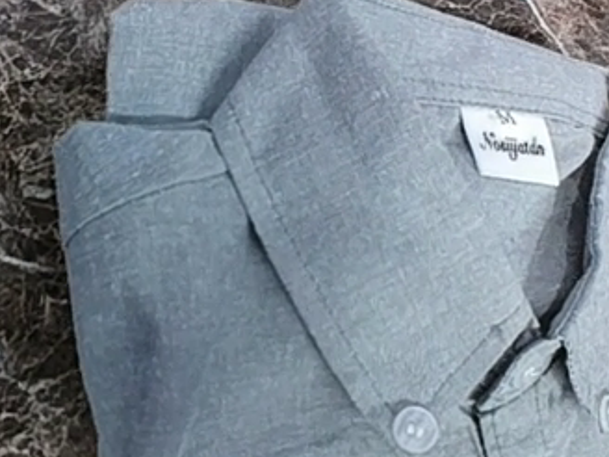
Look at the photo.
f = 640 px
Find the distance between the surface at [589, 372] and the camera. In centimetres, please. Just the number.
18.6
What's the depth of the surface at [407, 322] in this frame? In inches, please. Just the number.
5.9
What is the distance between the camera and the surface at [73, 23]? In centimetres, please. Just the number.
15.5
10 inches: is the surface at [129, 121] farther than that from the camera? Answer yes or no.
No.
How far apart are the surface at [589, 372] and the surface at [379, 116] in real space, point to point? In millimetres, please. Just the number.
109
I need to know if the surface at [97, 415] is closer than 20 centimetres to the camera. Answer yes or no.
Yes.
